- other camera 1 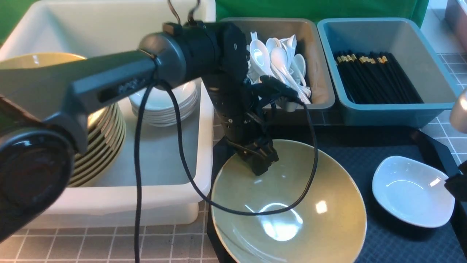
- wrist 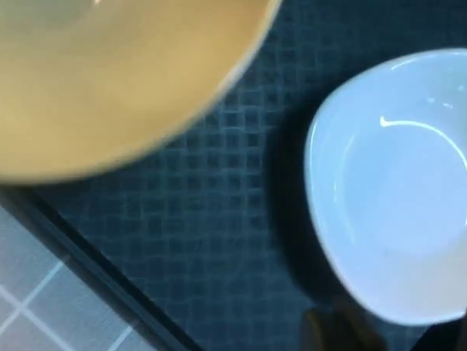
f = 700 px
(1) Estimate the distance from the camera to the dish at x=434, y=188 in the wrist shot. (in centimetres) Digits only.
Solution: 38.9
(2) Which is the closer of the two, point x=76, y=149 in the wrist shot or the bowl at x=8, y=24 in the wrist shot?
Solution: point x=76, y=149 in the wrist shot
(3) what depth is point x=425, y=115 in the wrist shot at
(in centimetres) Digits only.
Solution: 38.3
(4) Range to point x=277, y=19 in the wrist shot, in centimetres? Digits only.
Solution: 37.8
